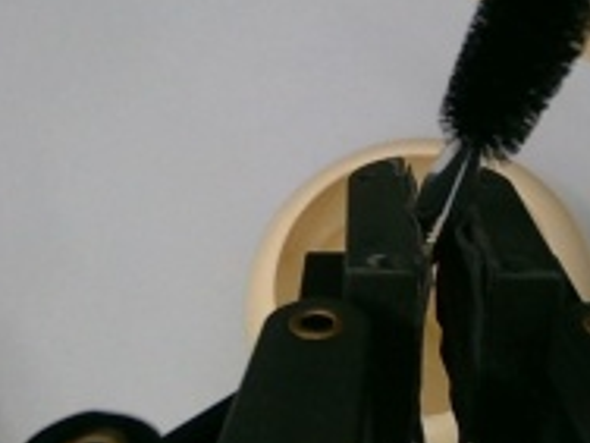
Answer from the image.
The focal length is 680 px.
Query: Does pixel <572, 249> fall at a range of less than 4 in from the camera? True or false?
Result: false
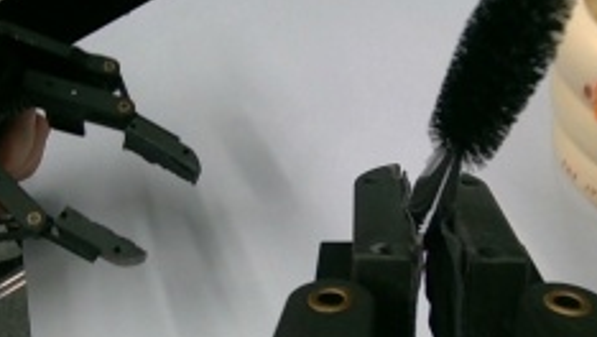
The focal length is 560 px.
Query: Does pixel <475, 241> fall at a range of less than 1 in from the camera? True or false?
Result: false
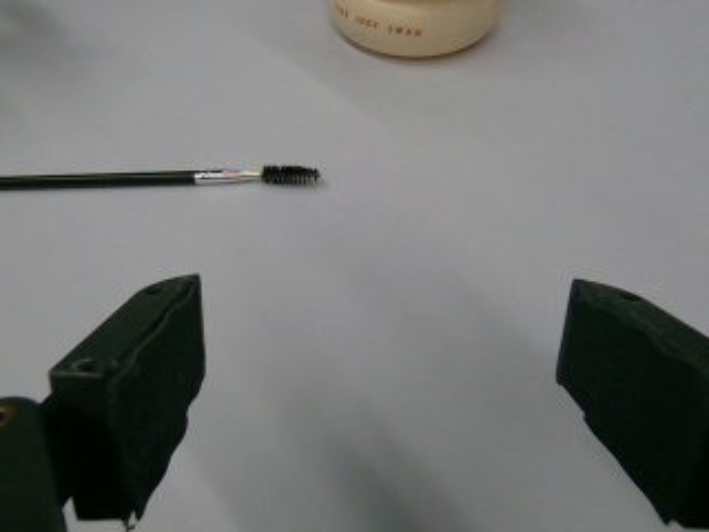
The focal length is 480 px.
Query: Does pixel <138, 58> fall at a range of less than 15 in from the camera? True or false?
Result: true
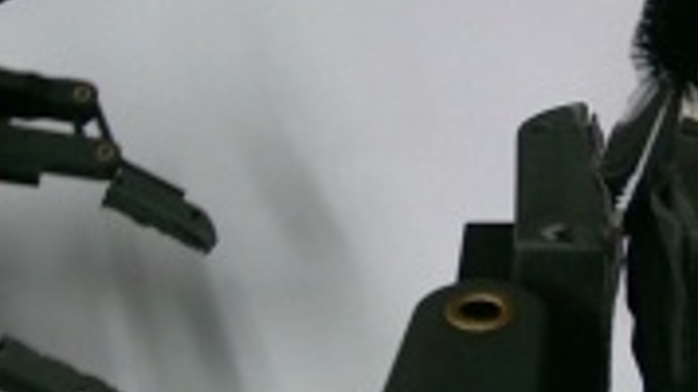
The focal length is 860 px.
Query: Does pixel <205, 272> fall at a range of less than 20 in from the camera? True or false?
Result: true
